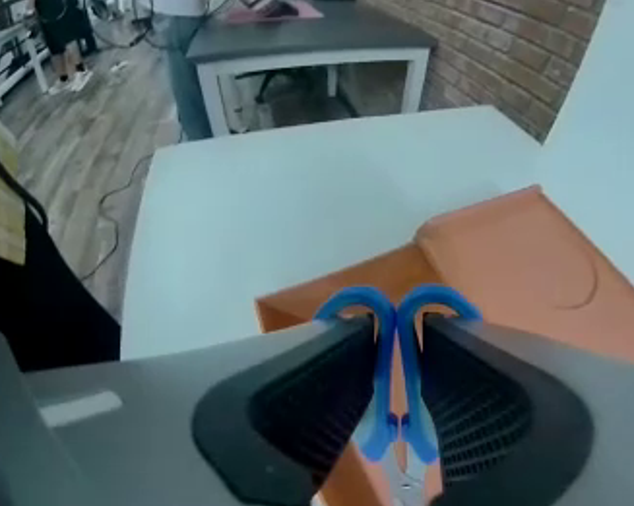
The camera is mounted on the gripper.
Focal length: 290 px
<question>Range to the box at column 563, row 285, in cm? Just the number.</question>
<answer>17.0</answer>
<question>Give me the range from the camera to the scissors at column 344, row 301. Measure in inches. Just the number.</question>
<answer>4.8</answer>
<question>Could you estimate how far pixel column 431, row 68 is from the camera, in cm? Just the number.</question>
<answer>87.5</answer>
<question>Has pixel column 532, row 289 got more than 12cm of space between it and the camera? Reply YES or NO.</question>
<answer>YES.</answer>
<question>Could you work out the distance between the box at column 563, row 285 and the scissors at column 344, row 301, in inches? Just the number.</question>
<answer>6.8</answer>
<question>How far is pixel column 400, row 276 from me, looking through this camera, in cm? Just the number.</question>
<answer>24.4</answer>
